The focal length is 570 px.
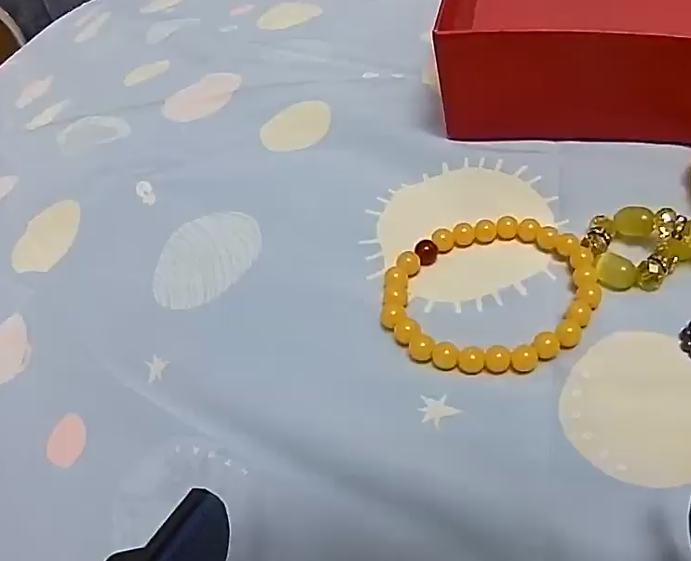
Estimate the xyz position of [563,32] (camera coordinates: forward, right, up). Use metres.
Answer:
(0.176, 0.072, 0.088)

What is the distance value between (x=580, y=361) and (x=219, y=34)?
1.085 ft

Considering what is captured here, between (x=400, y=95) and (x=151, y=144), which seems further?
(x=151, y=144)

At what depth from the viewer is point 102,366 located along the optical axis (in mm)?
191

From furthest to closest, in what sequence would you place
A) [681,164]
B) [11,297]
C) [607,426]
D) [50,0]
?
[50,0], [11,297], [681,164], [607,426]

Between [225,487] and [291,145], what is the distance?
152 millimetres

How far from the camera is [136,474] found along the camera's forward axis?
0.16 m

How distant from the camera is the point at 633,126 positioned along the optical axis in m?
0.20

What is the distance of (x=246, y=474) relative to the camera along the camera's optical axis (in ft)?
0.49

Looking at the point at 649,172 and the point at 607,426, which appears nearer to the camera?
the point at 607,426

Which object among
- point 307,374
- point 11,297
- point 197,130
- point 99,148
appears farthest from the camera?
point 99,148

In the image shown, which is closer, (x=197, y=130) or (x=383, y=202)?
(x=383, y=202)

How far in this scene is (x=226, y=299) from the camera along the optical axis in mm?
196

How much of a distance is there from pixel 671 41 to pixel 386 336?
0.14 metres

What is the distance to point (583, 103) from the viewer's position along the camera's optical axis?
0.20m

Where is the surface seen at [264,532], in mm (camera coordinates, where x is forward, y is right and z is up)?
(138, -23, -64)

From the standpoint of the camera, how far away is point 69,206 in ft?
0.88

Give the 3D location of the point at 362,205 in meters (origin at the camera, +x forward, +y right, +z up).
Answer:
(0.211, 0.006, 0.028)

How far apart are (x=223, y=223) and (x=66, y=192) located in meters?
0.12

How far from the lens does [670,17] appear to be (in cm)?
27.0

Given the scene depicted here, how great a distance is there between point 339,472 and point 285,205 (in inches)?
4.42

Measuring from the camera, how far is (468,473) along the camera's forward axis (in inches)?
5.35

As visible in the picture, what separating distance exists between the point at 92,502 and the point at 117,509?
1.1cm
